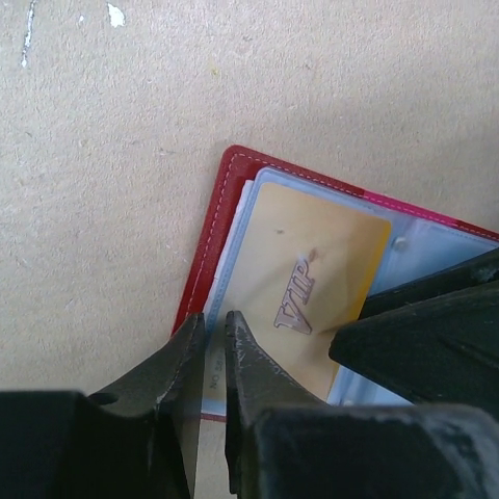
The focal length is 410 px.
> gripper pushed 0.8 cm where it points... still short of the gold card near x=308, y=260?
Yep.
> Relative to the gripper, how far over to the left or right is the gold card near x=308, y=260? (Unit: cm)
Right: 3.5 cm.
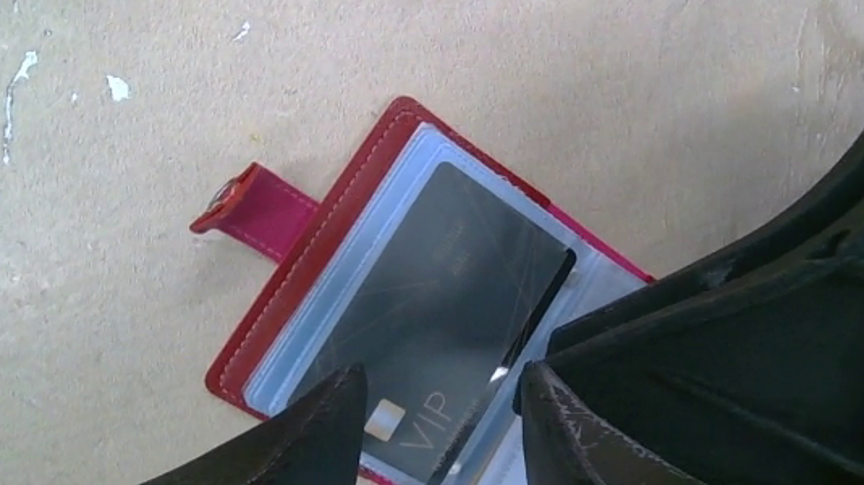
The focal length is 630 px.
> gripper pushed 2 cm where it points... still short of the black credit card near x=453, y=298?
Yep.
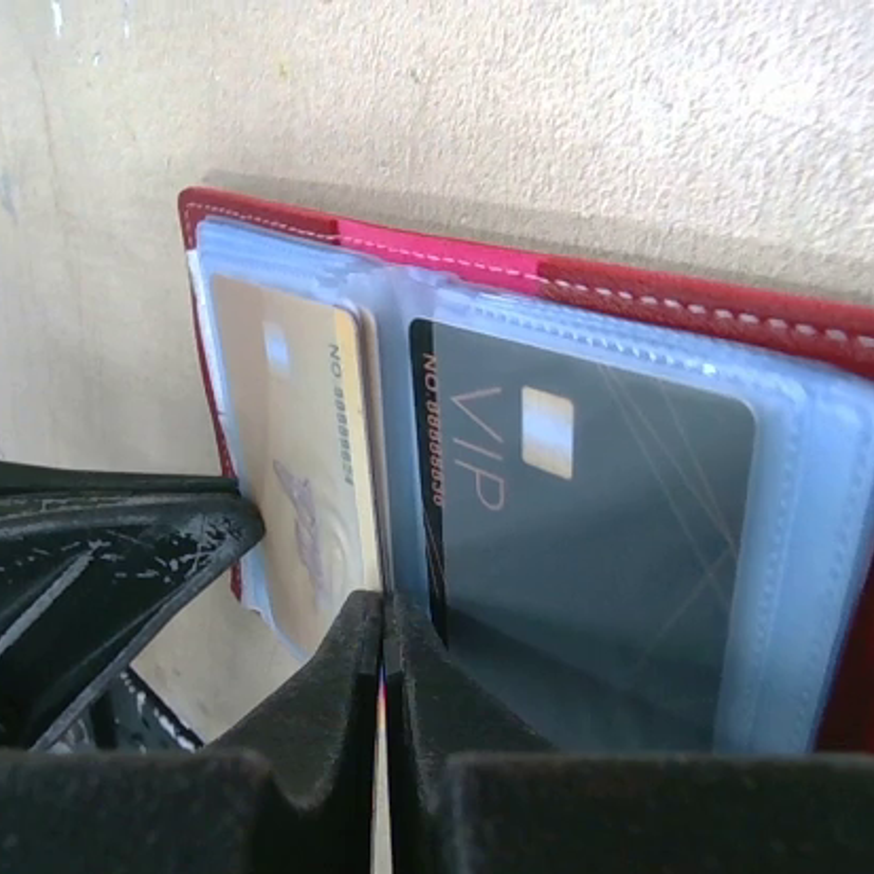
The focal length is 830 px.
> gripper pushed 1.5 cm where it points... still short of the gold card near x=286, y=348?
Yep.
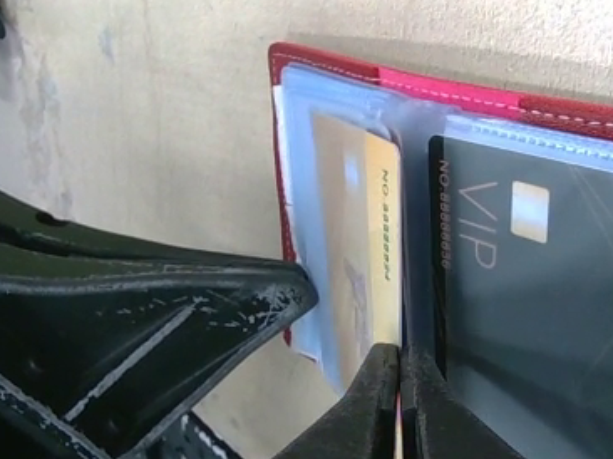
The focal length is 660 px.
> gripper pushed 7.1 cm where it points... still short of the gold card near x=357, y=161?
Nope.
